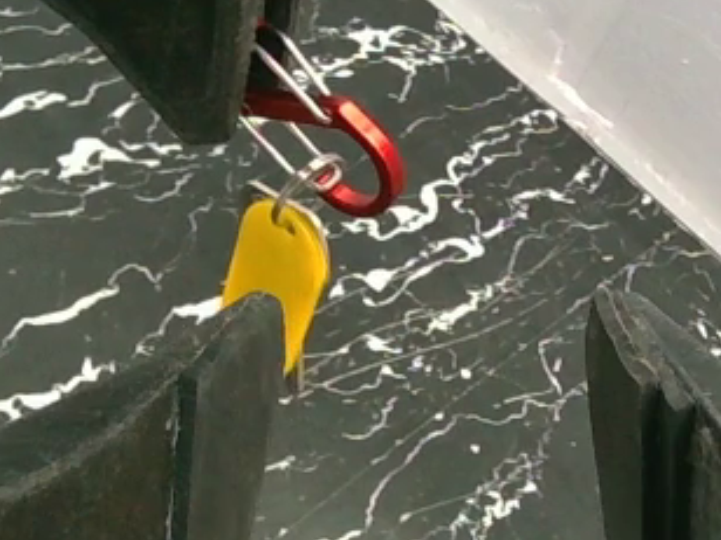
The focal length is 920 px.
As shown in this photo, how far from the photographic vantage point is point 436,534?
1.572ft

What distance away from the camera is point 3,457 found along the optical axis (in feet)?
0.276

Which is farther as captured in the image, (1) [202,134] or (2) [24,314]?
(2) [24,314]

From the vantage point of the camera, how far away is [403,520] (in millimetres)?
479

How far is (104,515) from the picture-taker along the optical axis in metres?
0.077

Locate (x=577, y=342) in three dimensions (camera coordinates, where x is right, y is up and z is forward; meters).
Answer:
(0.140, -0.047, 0.587)

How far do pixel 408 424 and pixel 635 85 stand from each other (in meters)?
0.358

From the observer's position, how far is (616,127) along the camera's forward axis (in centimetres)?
73.1

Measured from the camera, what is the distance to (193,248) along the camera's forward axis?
1.798 ft

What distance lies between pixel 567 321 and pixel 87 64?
0.355 meters

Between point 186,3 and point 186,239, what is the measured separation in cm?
41.4

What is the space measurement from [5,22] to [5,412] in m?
0.287

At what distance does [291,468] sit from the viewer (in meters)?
0.480

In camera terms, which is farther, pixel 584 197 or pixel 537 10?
pixel 537 10

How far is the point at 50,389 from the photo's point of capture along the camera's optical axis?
0.473 metres

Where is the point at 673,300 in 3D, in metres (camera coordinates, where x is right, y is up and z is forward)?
(0.222, -0.022, 0.636)

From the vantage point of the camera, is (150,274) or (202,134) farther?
(150,274)

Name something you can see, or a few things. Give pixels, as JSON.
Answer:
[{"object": "keyring", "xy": [335, 139]}, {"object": "yellow-gold key", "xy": [275, 277]}]
